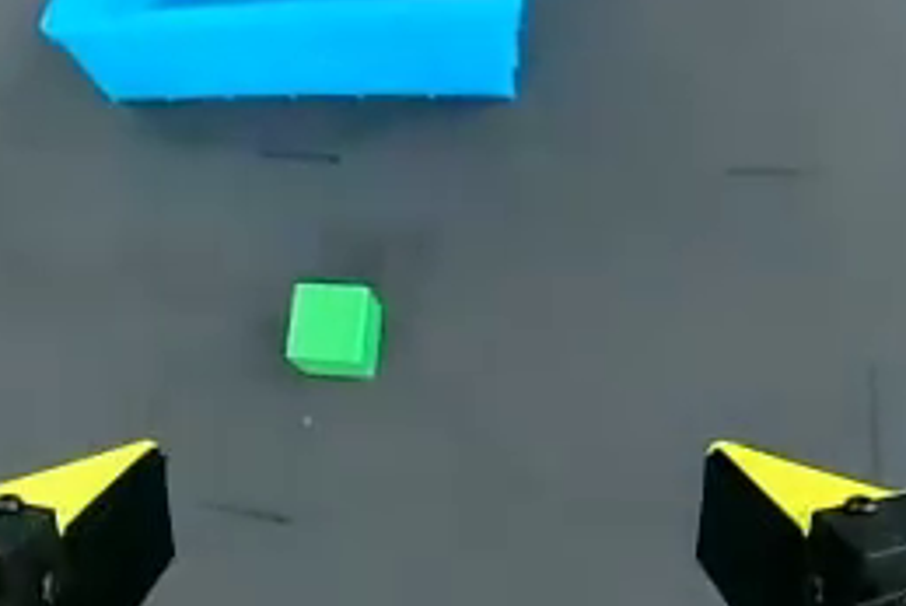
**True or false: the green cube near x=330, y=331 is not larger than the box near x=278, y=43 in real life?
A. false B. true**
B

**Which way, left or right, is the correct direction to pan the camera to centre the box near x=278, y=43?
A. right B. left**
B

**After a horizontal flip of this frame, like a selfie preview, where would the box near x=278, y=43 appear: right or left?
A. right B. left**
A

